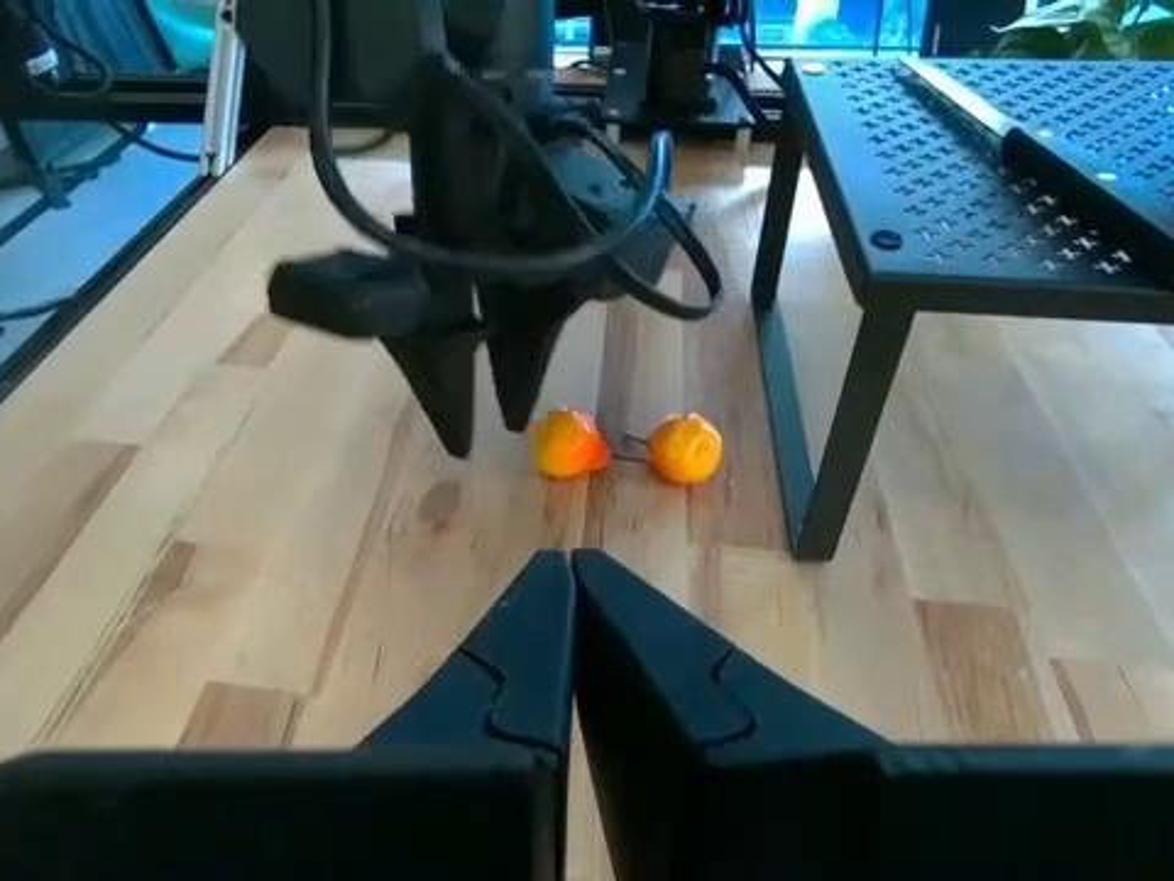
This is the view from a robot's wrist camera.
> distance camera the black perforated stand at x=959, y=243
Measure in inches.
9.9
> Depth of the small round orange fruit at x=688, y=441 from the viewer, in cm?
34.9
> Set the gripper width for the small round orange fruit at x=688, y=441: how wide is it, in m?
0.032
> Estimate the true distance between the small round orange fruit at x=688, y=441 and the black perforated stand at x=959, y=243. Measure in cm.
13.3
